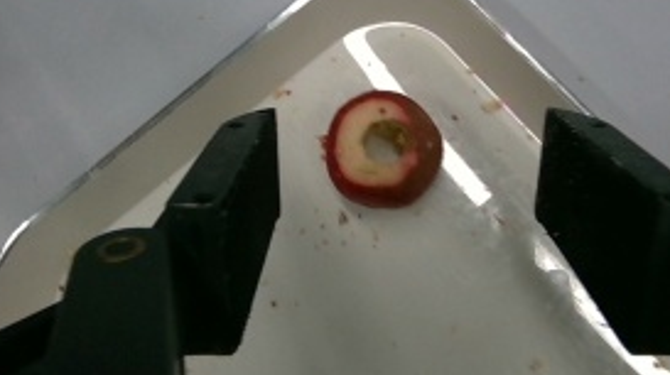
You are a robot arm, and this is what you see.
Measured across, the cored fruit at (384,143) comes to 0.027m.
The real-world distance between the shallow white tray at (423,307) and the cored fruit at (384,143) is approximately 0.043m.
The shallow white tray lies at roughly 0.132m from the camera.
